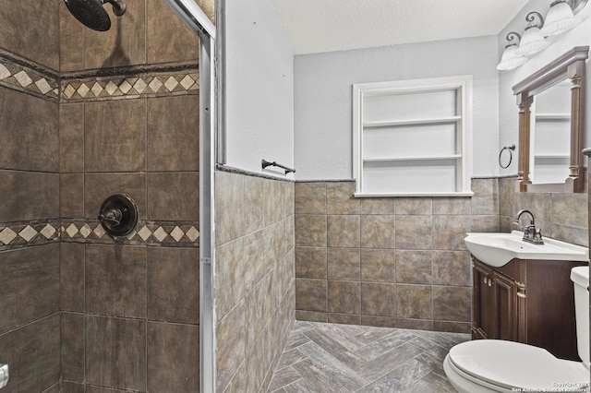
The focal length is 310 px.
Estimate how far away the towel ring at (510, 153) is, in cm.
246.9
